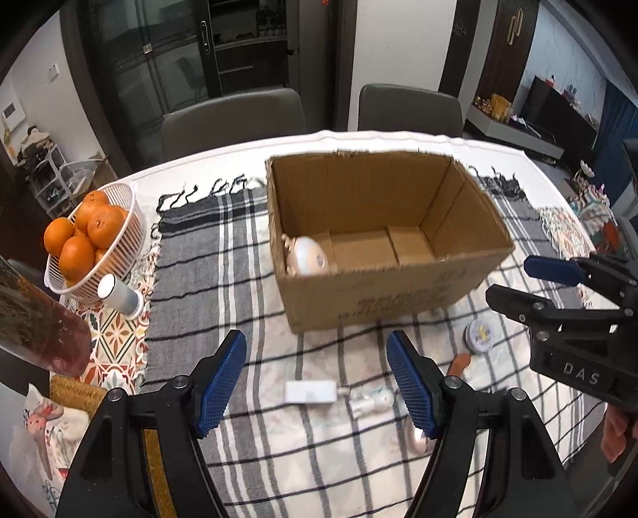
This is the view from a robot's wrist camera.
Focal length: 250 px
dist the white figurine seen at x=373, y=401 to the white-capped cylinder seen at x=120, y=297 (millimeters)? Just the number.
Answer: 357
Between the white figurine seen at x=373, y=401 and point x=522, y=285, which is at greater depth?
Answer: point x=522, y=285
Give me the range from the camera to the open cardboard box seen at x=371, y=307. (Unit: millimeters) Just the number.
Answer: 243
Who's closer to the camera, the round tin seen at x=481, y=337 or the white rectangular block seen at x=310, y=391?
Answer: white rectangular block
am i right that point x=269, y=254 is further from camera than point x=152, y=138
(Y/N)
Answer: N
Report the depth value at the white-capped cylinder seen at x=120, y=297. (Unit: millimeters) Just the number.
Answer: 264
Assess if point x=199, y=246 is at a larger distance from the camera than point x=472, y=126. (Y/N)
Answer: N
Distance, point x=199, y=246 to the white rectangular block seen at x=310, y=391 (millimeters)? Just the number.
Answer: 281
